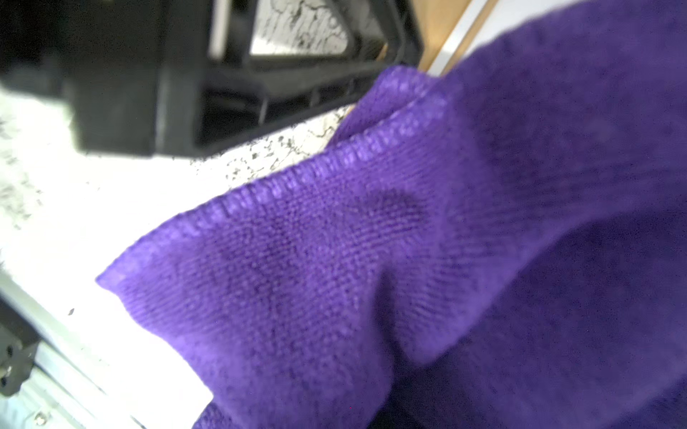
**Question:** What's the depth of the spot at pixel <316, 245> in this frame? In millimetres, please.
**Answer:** approx. 57 millimetres

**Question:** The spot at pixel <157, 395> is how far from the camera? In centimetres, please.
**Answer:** approx. 15 centimetres

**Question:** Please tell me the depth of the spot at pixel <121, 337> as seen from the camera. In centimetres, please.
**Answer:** approx. 15 centimetres

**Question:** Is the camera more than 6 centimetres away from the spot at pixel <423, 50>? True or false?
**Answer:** true

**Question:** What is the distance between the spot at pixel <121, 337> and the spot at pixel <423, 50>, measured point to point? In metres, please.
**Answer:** approx. 0.22 metres

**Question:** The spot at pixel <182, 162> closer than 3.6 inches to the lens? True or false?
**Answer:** false

